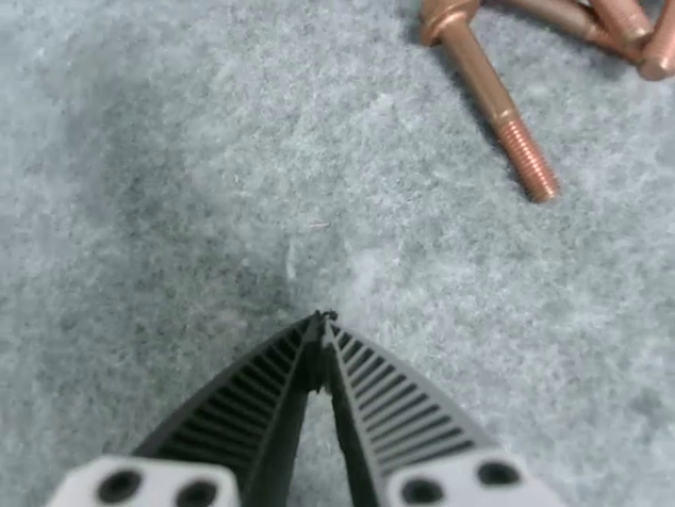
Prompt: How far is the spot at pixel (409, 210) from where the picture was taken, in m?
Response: Around 0.164 m.

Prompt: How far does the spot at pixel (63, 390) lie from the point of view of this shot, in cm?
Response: Around 17.2 cm.

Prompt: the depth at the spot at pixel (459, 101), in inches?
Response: Around 6.6 in.

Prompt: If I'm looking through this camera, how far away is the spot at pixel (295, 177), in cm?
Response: Around 17.2 cm.

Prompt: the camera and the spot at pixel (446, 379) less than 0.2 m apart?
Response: Yes.

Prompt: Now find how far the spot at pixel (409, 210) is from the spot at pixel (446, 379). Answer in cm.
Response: Around 5.7 cm.

